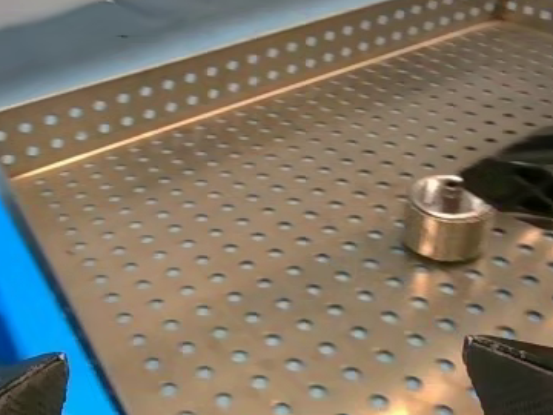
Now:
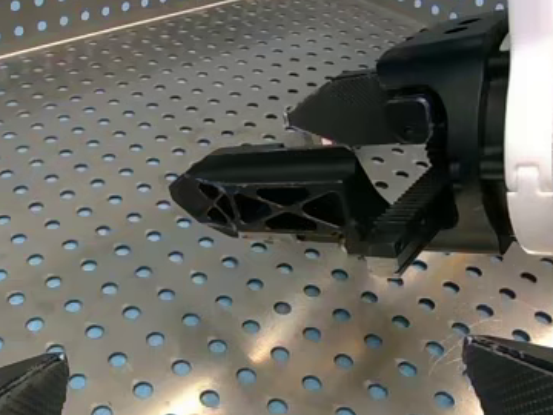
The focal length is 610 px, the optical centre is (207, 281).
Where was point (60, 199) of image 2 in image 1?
[266, 256]
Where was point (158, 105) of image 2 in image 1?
[351, 160]
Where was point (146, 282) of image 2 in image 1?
[359, 341]
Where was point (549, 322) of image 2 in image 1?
out of view
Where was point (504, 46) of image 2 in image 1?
out of view
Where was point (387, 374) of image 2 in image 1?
out of view
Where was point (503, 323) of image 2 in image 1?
out of view
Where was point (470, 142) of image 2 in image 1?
out of view
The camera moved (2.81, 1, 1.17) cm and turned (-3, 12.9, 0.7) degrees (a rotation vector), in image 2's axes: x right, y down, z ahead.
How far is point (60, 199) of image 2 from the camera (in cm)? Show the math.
In image 1: (266, 256)
Lens distortion: small
With the camera's turn undone = (266, 256) rotated by (3, -12.9, -0.7) degrees = (127, 224)
Parallax in x = 127 - 60 = 67 px
Pixels from centre = 127 - 207 = -80 px
Depth = (focal length * move right - pixels from centre * move ahead) / parallax = (610 * 2.81 - (-80) * 1.17) / 67 = (1714.1 - (-93.6)) / 67 = 1807.7 / 67 = 27.0 cm
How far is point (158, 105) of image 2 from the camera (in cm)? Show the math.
In image 1: (351, 160)
Lens distortion: small
With the camera's turn undone = (351, 160) rotated by (3, -12.9, -0.7) degrees = (210, 129)
Parallax in x = 210 - 158 = 52 px
Pixels from centre = 210 - 207 = 3 px
Depth = (focal length * move right - pixels from centre * move ahead) / parallax = (610 * 2.81 - 3 * 1.17) / 52 = (1714.1 - 3.51) / 52 = 1710.59 / 52 = 32.9 cm
